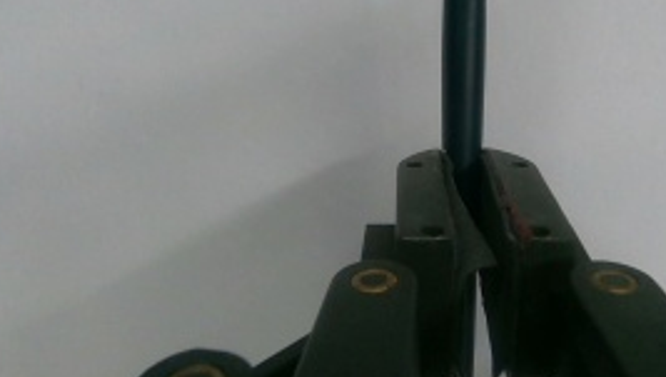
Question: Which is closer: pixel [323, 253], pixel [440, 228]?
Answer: pixel [440, 228]

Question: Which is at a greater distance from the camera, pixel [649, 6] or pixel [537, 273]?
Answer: pixel [649, 6]

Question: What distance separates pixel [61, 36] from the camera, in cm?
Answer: 15.1

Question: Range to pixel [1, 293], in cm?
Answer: 14.1

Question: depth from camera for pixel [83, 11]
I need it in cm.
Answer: 15.2

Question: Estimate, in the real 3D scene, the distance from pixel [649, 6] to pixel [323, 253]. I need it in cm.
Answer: 11.4

